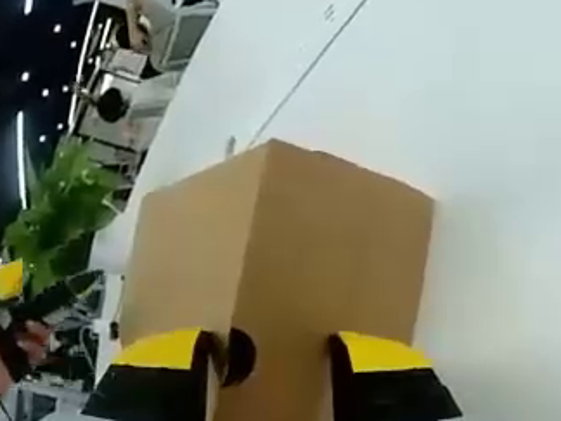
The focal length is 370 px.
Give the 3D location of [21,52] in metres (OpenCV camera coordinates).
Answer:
(-3.328, -1.957, 3.514)

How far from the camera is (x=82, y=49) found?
4.810 metres

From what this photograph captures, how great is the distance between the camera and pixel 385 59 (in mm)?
224

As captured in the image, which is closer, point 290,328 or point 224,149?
point 290,328

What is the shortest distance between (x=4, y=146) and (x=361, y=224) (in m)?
5.379

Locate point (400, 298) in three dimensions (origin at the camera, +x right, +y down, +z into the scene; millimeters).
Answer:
(54, 40, 154)

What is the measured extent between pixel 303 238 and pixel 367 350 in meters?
0.046

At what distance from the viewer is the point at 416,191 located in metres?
0.161

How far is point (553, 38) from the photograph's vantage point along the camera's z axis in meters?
0.116

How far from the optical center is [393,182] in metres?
0.152

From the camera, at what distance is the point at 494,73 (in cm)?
14.6

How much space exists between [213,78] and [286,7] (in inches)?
10.95

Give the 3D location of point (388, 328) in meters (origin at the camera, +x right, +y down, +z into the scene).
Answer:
(0.048, 0.052, 0.150)

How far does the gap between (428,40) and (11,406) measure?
2.691m

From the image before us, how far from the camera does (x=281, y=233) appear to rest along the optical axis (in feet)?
0.414

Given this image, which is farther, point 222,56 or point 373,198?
point 222,56

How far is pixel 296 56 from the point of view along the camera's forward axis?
1.142 ft

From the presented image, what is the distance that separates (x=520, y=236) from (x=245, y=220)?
0.109 metres

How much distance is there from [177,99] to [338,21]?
0.811 metres

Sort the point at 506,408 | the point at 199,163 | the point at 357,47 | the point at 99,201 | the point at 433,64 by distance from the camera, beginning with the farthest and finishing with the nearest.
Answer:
the point at 99,201
the point at 199,163
the point at 357,47
the point at 433,64
the point at 506,408

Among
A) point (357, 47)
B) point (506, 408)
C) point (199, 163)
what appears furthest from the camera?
point (199, 163)

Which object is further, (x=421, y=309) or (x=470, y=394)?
(x=421, y=309)

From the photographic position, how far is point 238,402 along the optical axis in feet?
0.359
